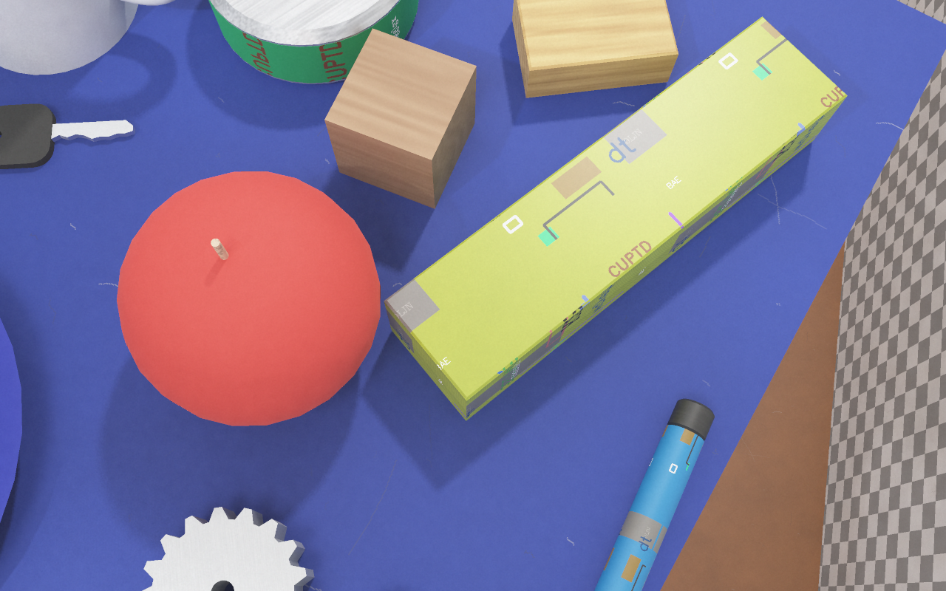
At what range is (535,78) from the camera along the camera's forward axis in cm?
35.3

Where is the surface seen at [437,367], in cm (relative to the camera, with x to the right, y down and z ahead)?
(-1.2, 2.4, 29.6)

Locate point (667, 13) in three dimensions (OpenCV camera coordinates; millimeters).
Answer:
(77, -111, 355)

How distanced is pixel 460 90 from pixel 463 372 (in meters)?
0.10

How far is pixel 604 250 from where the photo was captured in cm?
30.8

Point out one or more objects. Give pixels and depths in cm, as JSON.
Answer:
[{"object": "box", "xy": [610, 216], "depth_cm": 31.2}]

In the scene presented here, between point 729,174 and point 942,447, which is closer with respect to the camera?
point 729,174

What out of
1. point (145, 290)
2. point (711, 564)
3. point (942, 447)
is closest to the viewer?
point (145, 290)

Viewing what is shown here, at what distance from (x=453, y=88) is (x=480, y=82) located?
51 mm

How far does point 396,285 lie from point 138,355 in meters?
0.10

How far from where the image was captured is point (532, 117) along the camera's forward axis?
14.34 inches

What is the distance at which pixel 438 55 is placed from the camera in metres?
0.33

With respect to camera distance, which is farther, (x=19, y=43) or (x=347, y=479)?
(x=19, y=43)

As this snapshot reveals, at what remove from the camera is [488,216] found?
1.148ft

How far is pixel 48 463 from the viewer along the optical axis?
31.7 cm

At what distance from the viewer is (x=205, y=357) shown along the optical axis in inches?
10.25

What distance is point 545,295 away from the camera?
30.2cm

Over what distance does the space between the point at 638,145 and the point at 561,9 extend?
73mm
